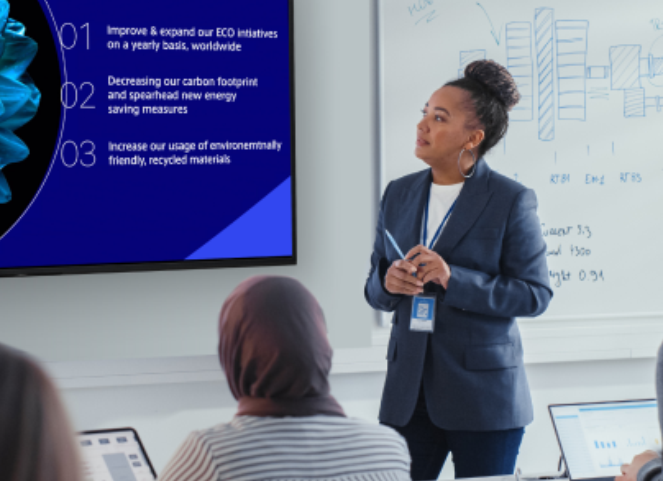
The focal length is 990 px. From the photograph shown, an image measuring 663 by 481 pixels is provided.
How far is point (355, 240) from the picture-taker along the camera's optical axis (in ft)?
11.3

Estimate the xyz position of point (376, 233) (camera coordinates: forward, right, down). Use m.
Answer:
(3.29, 0.15, -0.02)

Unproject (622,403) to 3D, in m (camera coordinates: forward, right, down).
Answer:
(2.31, 0.66, 0.37)

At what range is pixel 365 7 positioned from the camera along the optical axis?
11.3ft

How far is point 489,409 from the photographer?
9.40 feet

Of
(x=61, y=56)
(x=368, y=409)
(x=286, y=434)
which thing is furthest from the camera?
(x=368, y=409)

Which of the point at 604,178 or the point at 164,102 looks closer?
the point at 164,102

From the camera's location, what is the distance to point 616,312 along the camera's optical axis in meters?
4.05

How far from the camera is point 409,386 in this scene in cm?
291

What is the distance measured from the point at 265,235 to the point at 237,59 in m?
0.58

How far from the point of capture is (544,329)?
3910 mm

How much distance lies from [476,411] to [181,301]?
1030 mm

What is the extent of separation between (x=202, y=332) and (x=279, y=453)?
1.76 m

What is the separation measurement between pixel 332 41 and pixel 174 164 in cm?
71

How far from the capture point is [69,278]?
3127 mm

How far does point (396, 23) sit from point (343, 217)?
792 millimetres

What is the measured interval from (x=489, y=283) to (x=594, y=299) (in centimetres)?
127

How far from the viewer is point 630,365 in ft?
13.3

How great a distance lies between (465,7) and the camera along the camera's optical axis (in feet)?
12.5

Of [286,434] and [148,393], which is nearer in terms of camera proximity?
[286,434]

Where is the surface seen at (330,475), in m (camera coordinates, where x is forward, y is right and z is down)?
(1.57, 0.00, 0.37)

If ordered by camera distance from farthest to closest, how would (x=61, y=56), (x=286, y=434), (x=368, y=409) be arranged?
(x=368, y=409) → (x=61, y=56) → (x=286, y=434)
